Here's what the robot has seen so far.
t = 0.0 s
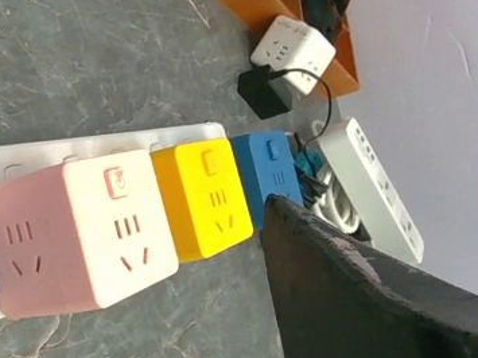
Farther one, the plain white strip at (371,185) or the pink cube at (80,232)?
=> The plain white strip
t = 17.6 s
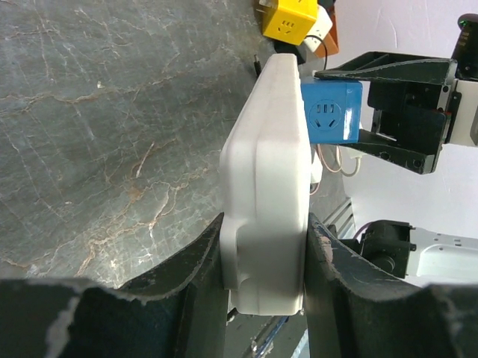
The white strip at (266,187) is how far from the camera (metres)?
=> 0.106 m
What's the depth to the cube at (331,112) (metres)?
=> 0.298 m
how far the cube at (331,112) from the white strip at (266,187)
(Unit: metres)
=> 0.218 m
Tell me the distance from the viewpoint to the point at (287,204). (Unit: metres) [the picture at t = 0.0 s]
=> 0.142 m
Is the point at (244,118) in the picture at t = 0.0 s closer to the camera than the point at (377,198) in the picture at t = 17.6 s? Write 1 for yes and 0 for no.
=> 1
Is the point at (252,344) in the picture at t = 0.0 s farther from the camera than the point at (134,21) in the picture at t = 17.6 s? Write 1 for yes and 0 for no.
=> 1
